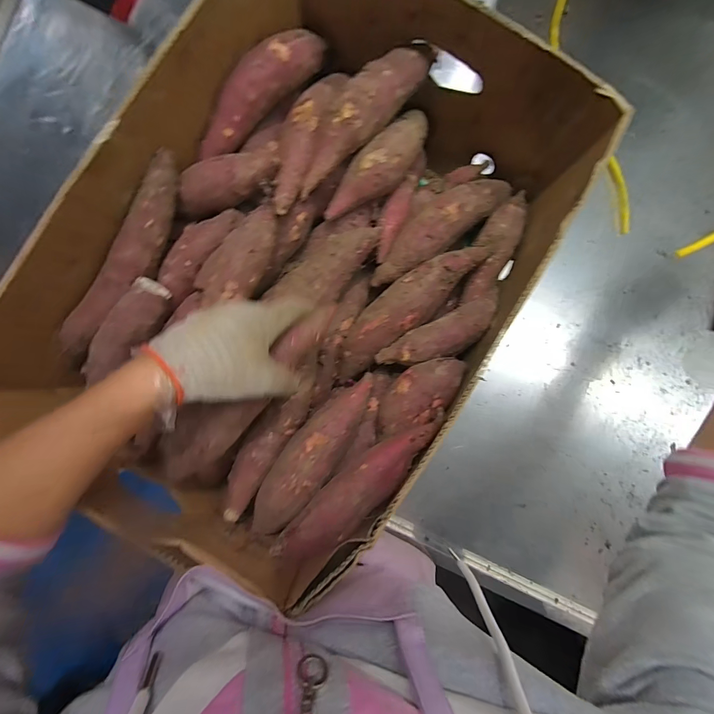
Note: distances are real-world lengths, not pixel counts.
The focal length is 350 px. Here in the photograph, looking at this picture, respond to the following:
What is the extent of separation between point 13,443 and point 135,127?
0.887 feet

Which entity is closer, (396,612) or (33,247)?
(396,612)

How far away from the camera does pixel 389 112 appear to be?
36.7 centimetres

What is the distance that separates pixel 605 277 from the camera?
492 mm

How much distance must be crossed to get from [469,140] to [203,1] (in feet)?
0.97

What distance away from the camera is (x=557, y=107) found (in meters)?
0.32

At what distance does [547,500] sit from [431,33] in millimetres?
571

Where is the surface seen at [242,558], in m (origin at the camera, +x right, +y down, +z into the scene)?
(-0.100, 0.176, 0.307)

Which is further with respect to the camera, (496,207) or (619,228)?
(619,228)

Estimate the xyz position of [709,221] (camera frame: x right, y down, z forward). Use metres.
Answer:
(0.482, -0.185, 0.480)

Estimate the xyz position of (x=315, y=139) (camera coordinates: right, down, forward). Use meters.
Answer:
(-0.044, -0.227, 0.366)

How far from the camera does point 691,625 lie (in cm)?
21.7

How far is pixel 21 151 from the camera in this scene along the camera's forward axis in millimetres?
519

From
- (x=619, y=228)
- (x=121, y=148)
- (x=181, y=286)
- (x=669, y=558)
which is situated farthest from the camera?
(x=619, y=228)

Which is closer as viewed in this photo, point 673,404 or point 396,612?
point 396,612

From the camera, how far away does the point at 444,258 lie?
0.38 metres

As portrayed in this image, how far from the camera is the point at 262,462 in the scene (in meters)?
0.36

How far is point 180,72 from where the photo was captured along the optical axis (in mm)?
312

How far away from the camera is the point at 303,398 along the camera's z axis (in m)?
0.39

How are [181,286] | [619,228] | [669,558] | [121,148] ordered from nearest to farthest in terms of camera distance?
1. [669,558]
2. [121,148]
3. [181,286]
4. [619,228]

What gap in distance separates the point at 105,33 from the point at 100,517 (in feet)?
2.18

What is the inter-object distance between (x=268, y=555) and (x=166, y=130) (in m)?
0.42

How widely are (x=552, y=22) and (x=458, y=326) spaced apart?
465 millimetres
